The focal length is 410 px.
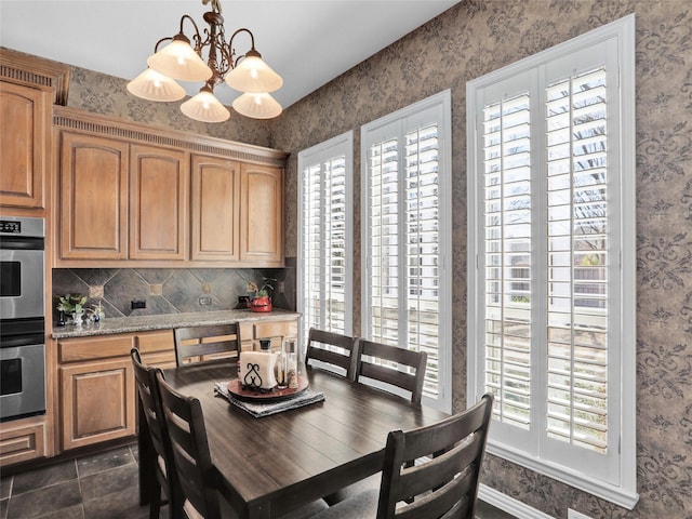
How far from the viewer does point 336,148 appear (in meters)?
3.48

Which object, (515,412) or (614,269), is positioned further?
(515,412)

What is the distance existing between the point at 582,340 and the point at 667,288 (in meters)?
0.40

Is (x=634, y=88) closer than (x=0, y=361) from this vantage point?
Yes

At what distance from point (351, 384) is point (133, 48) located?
2.93 meters

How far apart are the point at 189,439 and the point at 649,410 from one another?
1815 millimetres

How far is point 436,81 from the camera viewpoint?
8.63ft

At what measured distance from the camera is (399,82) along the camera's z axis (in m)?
2.90

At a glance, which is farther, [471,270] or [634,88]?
[471,270]

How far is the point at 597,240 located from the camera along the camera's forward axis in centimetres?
186

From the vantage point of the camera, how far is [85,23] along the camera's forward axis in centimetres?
274

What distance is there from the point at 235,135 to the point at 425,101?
2.36 metres

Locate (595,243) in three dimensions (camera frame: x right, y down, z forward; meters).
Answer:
(1.14, -0.07, 1.87)

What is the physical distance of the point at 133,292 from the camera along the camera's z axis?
3.62 meters

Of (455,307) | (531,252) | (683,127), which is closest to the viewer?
(683,127)

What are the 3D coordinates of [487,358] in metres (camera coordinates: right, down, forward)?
(0.79, 0.55, 2.28)

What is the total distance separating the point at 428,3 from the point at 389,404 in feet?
7.62

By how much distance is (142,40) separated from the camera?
117 inches

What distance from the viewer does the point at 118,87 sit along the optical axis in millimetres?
3598

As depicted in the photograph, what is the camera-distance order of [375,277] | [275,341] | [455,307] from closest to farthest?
1. [455,307]
2. [375,277]
3. [275,341]

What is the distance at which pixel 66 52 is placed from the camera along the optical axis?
313 centimetres

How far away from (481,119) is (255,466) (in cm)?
211

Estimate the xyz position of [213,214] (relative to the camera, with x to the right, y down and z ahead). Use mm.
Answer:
(-1215, -412, 3746)
